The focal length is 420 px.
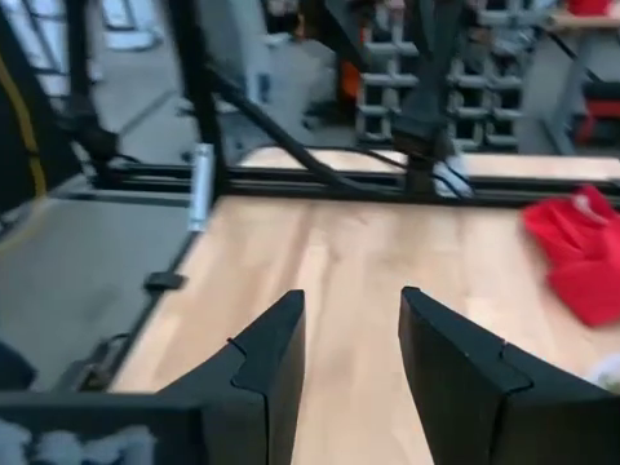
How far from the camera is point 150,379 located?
493 millimetres

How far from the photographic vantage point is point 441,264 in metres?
0.61

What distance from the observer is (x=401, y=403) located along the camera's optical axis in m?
0.45

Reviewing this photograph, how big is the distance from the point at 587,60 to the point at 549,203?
2178 millimetres

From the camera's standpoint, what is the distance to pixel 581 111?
2.46 m

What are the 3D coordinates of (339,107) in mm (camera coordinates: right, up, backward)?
(197, 842, -2831)

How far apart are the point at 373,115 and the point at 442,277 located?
1947 mm

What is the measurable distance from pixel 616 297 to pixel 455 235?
22.6 centimetres

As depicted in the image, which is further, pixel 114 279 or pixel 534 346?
pixel 114 279

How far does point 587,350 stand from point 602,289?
0.263 ft

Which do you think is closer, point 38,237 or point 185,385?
point 185,385

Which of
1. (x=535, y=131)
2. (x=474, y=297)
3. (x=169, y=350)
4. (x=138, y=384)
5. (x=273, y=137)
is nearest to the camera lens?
(x=138, y=384)

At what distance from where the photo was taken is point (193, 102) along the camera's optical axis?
2.214 feet

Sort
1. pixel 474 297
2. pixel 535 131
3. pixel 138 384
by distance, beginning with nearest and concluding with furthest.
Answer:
pixel 138 384 < pixel 474 297 < pixel 535 131

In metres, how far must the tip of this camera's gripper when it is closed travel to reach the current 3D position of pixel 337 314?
0.45

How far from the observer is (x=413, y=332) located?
0.09 metres

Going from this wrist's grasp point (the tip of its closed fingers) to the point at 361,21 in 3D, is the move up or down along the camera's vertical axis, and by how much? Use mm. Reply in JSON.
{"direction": "up", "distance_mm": 187}

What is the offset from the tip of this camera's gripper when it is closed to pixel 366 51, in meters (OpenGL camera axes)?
(0.034, 0.162, -0.220)

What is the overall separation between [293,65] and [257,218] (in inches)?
140.32

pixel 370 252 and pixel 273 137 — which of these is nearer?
pixel 370 252

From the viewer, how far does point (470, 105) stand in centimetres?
225.2

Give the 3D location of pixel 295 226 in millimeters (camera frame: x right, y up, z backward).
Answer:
(-25, 10, -705)

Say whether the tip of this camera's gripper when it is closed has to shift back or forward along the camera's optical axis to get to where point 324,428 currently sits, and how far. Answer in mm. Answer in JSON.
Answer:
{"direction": "forward", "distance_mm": 326}

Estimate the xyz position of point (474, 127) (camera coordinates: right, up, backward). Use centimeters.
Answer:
(90.8, 57.9, -229.8)

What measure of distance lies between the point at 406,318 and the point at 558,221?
2.103 ft

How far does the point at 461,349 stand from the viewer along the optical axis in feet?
0.23

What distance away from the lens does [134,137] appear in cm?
309.5
